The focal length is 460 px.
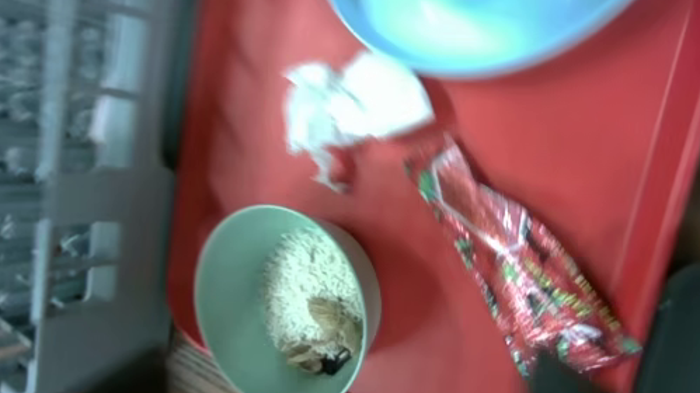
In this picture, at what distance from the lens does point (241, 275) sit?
0.985 feet

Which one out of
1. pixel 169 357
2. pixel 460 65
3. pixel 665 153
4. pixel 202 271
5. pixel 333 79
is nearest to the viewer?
pixel 665 153

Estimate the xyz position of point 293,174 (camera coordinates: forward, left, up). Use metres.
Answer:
(0.306, 0.038, 0.015)

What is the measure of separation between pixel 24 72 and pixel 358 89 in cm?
36.1

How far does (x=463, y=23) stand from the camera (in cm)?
24.0

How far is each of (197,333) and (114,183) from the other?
0.126 metres

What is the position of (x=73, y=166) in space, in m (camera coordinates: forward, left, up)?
(0.281, 0.172, 0.019)

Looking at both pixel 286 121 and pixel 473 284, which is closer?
pixel 473 284

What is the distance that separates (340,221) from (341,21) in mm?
125

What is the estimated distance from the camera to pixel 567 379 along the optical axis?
76 mm

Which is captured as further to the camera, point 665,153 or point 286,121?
point 286,121

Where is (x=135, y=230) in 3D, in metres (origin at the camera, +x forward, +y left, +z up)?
(0.326, 0.154, -0.025)

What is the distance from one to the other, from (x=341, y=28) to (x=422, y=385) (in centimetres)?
22.2

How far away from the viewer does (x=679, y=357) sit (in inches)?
8.09

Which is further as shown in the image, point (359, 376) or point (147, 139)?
point (147, 139)

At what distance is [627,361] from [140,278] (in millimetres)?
314

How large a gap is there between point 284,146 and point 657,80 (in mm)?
213

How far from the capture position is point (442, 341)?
0.260 metres

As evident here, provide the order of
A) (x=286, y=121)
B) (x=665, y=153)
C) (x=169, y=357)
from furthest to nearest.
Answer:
(x=169, y=357)
(x=286, y=121)
(x=665, y=153)

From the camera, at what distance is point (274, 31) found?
310 mm

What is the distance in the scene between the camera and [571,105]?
224mm

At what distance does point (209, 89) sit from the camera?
13.11 inches

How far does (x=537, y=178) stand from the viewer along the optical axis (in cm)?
23.3
